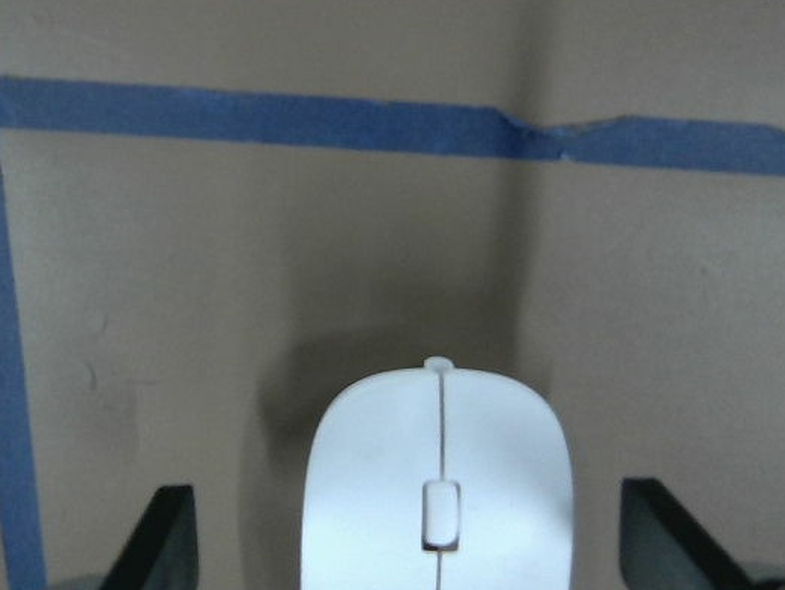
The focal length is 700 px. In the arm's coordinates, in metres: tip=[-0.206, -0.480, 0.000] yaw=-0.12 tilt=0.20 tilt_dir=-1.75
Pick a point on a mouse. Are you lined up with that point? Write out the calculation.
Mouse: pixel (438, 465)
Spot straight below the gripper: (405, 502)
Gap right in the picture ≈ 0.006 m
Gap up in the picture ≈ 0.021 m
Picture right, in the arm's axes = (cos(yaw), sin(yaw)) = (cos(-0.12), sin(-0.12)) = (0.993, -0.120)
Picture up, in the arm's axes = (-sin(yaw), cos(yaw)) = (0.120, 0.993)
Move = gap right · picture right + gap up · picture up = 0.006 · (0.993, -0.120) + 0.021 · (0.120, 0.993) = (0.008, 0.020) m
Goal = tip + move = (-0.206, -0.480) + (0.008, 0.020) = (-0.198, -0.460) m
Length of the move = √(0.008² + 0.020²) = 0.022 m
Lined up (within 0.02 m)? 0.022 ≥ 0.02, so no
